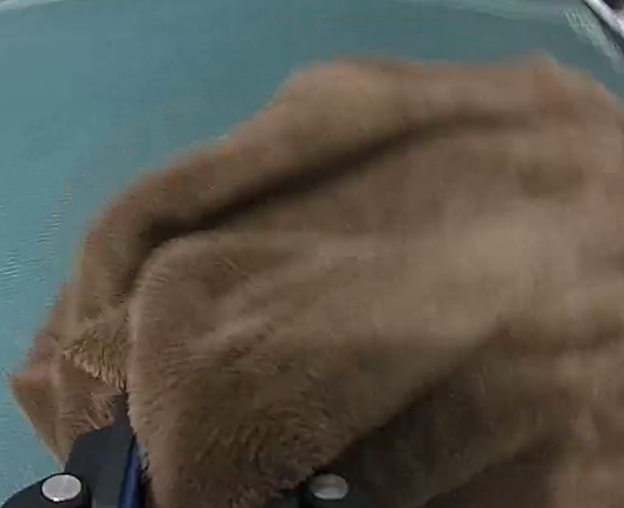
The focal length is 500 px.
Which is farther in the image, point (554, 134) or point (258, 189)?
point (554, 134)

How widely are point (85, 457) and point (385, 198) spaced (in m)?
0.15

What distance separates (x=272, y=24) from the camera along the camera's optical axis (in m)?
0.30

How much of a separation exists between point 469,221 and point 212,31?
0.619ft

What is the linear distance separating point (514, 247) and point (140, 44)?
22.5 centimetres

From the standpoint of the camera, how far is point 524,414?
161mm

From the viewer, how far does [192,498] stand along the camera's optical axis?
8.2cm

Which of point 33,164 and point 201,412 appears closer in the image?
point 201,412

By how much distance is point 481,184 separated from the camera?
227mm

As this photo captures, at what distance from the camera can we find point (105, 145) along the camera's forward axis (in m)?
0.22

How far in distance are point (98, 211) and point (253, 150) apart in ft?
0.25

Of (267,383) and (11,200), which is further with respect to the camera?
(11,200)

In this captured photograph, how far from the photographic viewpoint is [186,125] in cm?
23.5

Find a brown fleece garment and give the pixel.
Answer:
[430, 280]

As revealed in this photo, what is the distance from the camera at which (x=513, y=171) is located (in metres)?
0.24

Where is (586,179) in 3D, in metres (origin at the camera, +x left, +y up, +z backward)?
(-0.164, 0.042, -0.259)

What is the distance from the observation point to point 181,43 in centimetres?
26.6

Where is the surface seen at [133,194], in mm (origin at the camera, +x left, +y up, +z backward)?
(56, 19, -150)
